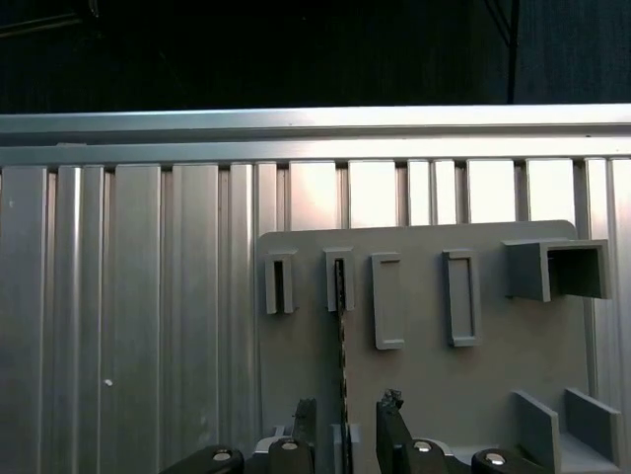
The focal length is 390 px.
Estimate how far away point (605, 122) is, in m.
0.260
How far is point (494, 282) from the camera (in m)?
0.251
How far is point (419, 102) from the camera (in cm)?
104.9
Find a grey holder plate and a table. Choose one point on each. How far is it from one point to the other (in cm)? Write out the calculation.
Grey holder plate: pixel (434, 384), depth ≈ 25.0 cm
Table: pixel (148, 296), depth ≈ 25.9 cm
Offset across the image ≈ 19.5 cm
Depth offset = 25.9 - 25.0 = 0.9 cm
Straight-line distance = √(offset across the image² + depth offset²) = √(19.5² + 0.9²) = 19.5 cm
